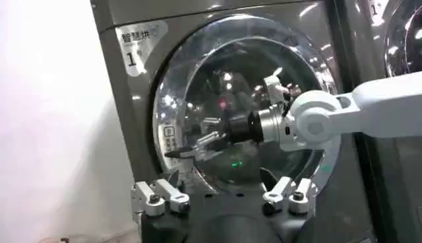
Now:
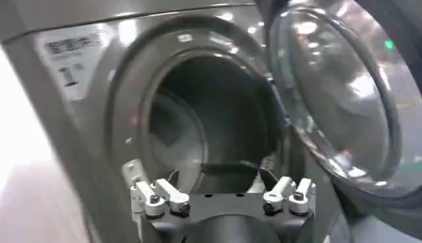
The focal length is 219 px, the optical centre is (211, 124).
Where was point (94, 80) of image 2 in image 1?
[148, 63]
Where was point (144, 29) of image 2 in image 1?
[193, 24]
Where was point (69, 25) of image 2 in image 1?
[138, 21]
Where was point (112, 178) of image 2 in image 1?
[147, 135]
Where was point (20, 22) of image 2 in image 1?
[110, 19]
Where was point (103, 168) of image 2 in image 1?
[143, 127]
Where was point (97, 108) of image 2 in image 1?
[146, 84]
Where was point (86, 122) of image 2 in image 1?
[137, 93]
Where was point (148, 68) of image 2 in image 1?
[189, 57]
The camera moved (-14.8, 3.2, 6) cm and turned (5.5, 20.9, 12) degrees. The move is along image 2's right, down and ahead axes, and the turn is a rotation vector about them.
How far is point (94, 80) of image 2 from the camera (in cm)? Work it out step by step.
Match in image 1: (148, 63)
Lens distortion: small
Without the rotation = (148, 63) rotated by (-5.5, -20.9, -12) degrees = (37, 101)
Parallax in x = 37 - 94 = -57 px
Pixels from centre = 37 - 211 = -174 px
Depth = (focal length × move right - pixels from centre × move ahead) / parallax = (219 × (-14.8) - (-174) × 6) / (-57) = (-3241.2 - (-1044)) / (-57) = -2197.2 / (-57) = 38.5 cm
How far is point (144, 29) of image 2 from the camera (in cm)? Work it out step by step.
Match in image 1: (193, 24)
Lens distortion: small
Without the rotation = (193, 24) rotated by (-5.5, -20.9, -12) degrees = (88, 53)
Parallax in x = 88 - 144 = -56 px
Pixels from centre = 88 - 211 = -123 px
Depth = (focal length × move right - pixels from centre × move ahead) / parallax = (219 × (-14.8) - (-123) × 6) / (-56) = (-3241.2 - (-738)) / (-56) = -2503.2 / (-56) = 44.7 cm
